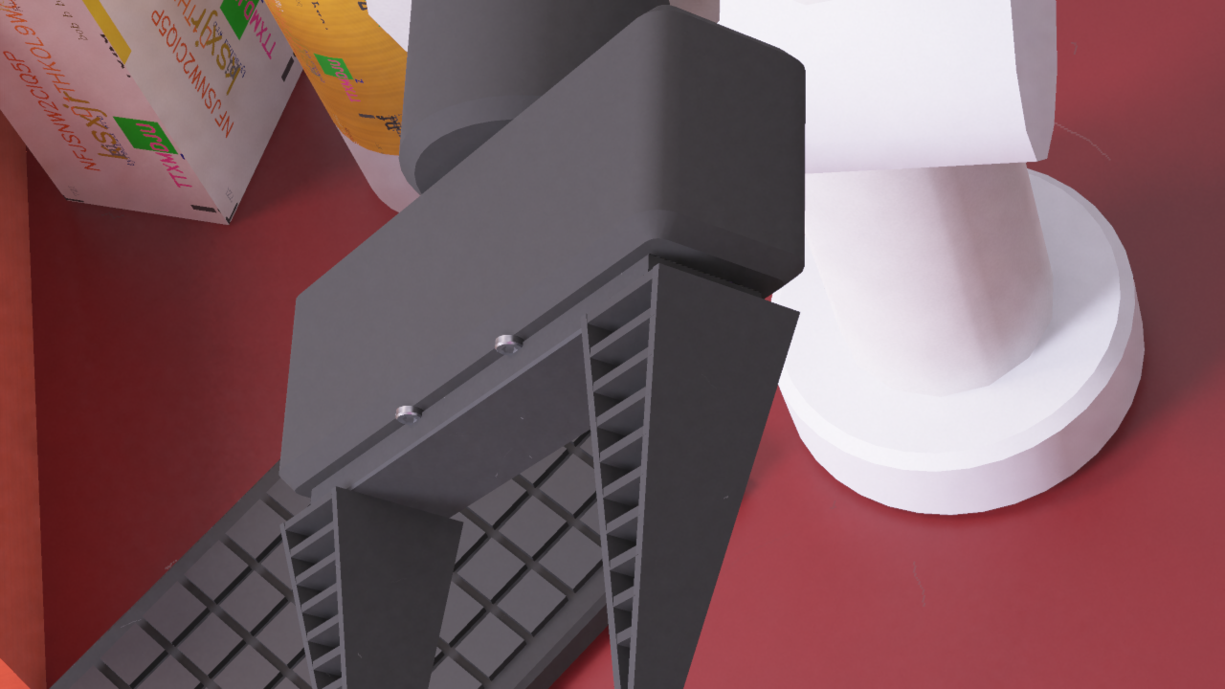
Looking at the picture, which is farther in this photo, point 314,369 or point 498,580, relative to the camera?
point 498,580

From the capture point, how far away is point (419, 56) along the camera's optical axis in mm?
501

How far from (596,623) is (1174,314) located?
0.683 ft

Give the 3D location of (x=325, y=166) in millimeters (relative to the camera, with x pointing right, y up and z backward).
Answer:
(-104, 65, -1017)

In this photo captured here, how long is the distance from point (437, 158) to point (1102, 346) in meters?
0.396

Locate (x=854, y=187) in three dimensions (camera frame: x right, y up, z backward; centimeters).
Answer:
(6.6, 4.3, -76.8)

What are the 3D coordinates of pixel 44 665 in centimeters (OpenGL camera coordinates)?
(-18.9, -10.7, -93.0)

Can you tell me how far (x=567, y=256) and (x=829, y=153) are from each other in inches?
11.88

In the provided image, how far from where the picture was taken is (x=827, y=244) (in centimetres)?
80.6

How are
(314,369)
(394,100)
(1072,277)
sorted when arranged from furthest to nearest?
(394,100), (1072,277), (314,369)

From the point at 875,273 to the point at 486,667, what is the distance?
17.7 centimetres

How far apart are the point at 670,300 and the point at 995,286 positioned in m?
0.404

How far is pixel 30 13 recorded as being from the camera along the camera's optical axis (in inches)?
36.56

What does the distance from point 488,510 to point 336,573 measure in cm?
39.6

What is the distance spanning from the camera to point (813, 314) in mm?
883

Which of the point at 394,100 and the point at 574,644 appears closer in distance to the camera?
the point at 574,644

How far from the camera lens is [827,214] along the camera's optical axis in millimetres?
788

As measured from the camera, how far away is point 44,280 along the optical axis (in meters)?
1.023

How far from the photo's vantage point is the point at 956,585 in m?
0.858

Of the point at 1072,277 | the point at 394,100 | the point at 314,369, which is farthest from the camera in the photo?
the point at 394,100

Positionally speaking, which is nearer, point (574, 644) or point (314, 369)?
point (314, 369)

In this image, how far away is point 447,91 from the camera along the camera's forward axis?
49.0cm

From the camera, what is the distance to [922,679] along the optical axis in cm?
84.4
